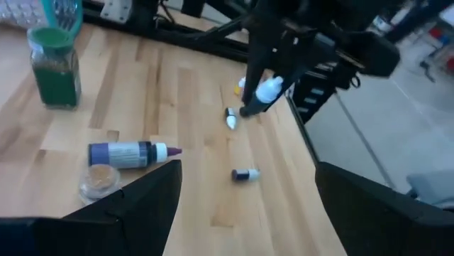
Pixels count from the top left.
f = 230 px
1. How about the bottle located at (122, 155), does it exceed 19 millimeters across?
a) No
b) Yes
b) Yes
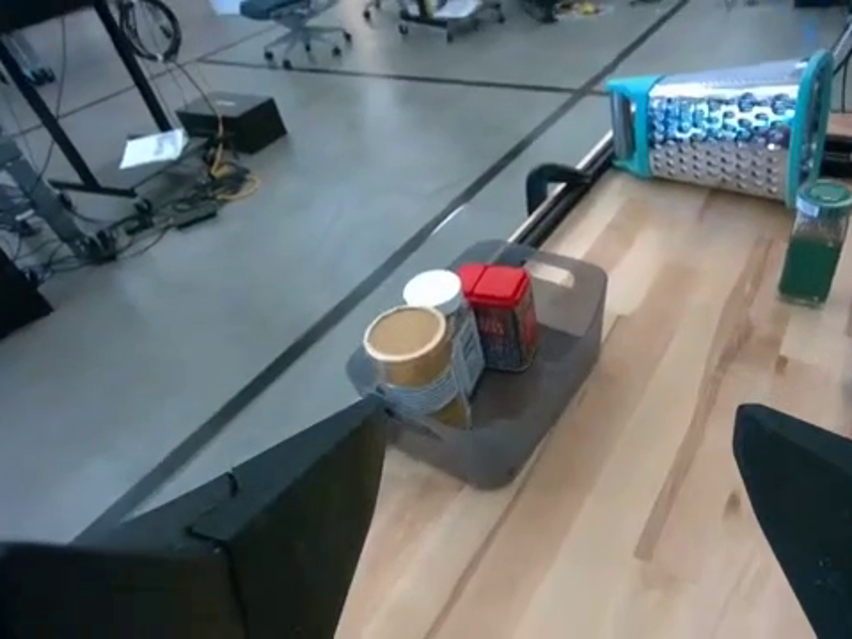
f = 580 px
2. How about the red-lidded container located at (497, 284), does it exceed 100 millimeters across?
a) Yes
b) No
b) No
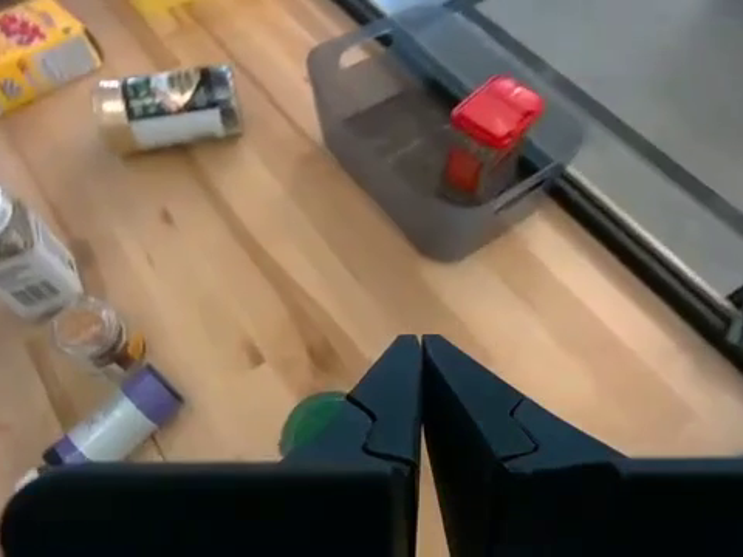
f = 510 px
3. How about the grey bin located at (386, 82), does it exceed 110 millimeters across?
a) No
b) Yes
b) Yes
